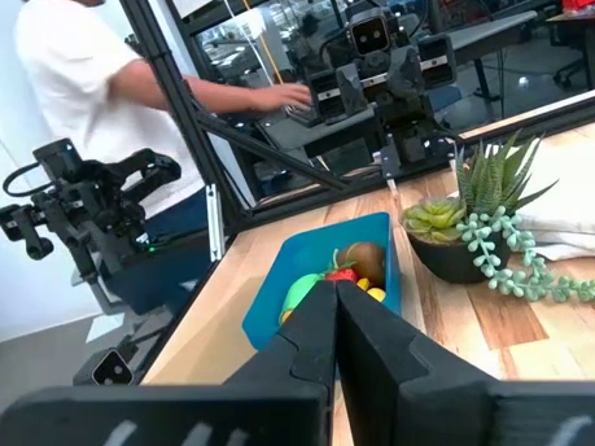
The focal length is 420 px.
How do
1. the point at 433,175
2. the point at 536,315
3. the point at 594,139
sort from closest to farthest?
1. the point at 536,315
2. the point at 594,139
3. the point at 433,175

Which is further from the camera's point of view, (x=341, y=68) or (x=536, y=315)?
(x=341, y=68)

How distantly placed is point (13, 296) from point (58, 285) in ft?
1.415

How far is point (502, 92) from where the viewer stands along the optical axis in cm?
344.2

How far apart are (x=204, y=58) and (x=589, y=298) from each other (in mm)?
3769

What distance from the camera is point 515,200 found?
373 millimetres

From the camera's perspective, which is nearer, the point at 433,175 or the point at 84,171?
the point at 433,175

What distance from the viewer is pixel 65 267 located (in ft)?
10.071

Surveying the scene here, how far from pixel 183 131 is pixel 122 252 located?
0.320 metres

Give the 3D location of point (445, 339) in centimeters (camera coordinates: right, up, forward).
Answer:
(12.4, -9.8, 35.1)

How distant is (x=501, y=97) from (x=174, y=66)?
340.9 centimetres

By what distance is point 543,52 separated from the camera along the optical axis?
3.432 metres

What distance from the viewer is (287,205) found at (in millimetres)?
834

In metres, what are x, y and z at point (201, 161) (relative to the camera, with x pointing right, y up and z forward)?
(-0.178, 0.115, 0.783)

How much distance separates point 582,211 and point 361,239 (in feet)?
0.700

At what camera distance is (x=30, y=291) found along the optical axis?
10.494 feet

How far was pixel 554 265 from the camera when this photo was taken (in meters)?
0.383

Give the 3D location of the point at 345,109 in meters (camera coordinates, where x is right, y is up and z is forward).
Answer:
(0.067, 0.158, 0.586)

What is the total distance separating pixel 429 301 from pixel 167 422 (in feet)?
1.313

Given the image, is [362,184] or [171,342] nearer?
[171,342]

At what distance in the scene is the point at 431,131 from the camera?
72.2 cm

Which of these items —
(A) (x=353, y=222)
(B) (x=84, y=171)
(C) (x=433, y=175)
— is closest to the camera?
(A) (x=353, y=222)

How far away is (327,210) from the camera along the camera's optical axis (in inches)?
29.77
